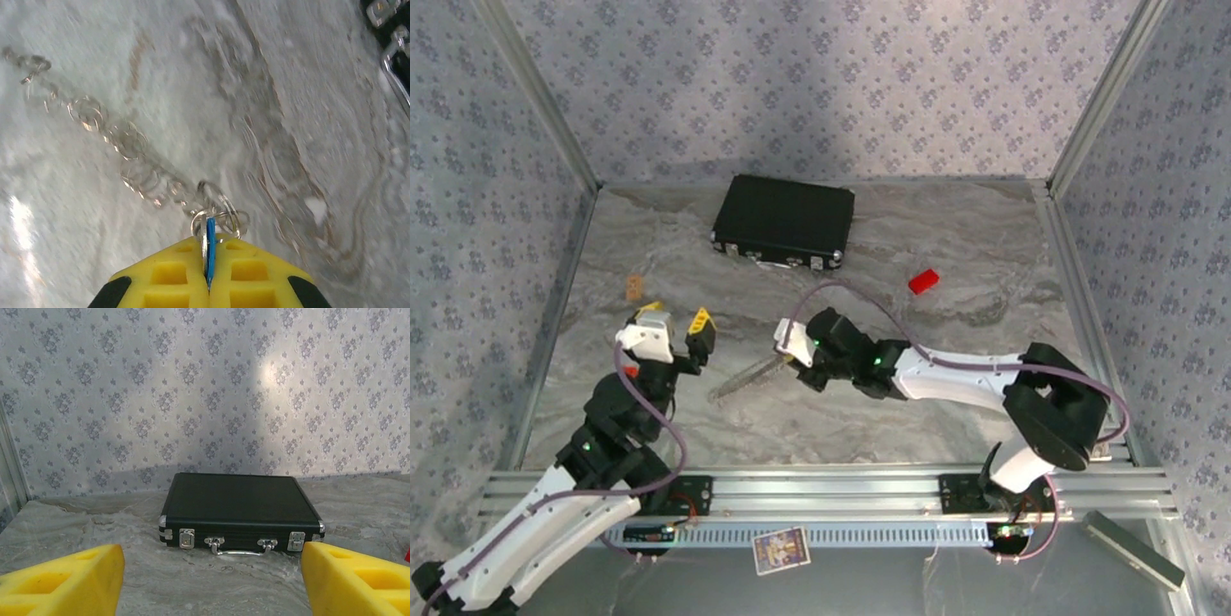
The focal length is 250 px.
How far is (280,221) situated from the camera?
0.197 metres

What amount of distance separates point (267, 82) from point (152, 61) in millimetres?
112

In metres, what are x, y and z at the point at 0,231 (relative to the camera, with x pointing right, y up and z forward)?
(-0.134, -0.051, 0.163)

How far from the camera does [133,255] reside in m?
0.171

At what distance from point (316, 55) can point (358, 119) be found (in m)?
0.083

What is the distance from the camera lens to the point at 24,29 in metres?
0.224

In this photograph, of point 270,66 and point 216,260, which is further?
point 270,66

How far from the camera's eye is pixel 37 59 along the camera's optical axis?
215mm

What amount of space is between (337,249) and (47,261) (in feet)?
0.686

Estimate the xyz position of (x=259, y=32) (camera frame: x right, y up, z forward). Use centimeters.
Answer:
(5.8, 13.2, 27.0)

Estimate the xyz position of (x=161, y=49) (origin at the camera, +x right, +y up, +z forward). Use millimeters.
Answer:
(-42, 100, 240)

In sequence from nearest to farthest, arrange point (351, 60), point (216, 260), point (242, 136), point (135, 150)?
point (216, 260) → point (135, 150) → point (242, 136) → point (351, 60)

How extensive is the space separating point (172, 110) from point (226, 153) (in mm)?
60

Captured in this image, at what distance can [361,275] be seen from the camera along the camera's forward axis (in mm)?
191

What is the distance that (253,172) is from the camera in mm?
208

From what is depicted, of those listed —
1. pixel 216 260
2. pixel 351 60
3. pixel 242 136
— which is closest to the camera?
pixel 216 260

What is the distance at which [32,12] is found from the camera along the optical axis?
232 mm

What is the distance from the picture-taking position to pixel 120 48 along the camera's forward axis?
0.233 meters

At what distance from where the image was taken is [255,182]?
0.673ft

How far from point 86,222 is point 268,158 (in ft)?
0.492

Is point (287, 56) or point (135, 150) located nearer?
point (135, 150)

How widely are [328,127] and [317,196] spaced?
72mm
